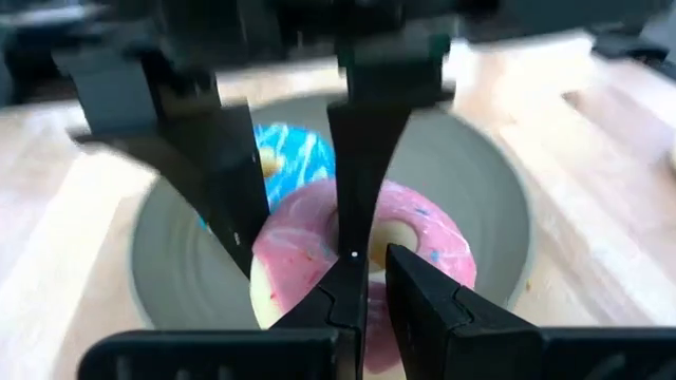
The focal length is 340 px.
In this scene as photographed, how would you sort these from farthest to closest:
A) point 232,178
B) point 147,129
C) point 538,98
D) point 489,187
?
point 538,98
point 489,187
point 232,178
point 147,129

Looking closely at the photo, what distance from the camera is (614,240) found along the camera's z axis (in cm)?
17.9

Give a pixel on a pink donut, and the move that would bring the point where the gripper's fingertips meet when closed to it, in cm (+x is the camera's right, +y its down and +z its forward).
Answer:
(423, 232), offset (1.9, -0.5, 1.3)

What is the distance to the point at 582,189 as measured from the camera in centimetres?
20.7

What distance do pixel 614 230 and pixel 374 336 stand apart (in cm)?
16.4

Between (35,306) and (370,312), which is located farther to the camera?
(35,306)

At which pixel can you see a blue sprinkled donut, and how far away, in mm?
(290,158), 195 mm

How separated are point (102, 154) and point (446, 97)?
281 millimetres

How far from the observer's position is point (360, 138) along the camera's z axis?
0.10m

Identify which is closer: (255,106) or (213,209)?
(213,209)

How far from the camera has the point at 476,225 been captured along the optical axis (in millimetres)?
180

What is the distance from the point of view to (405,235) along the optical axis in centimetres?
12.2

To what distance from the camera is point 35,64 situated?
9.1cm

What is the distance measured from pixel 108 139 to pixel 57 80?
0.02 m

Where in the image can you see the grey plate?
(486, 179)

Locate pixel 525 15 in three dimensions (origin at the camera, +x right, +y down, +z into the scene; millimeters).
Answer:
(40, -38, 72)

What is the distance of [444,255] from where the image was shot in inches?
4.73

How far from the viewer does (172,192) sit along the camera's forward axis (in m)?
0.20

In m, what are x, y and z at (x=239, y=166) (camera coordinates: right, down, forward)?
(-0.037, -0.010, 0.124)

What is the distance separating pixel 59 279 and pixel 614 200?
319 mm
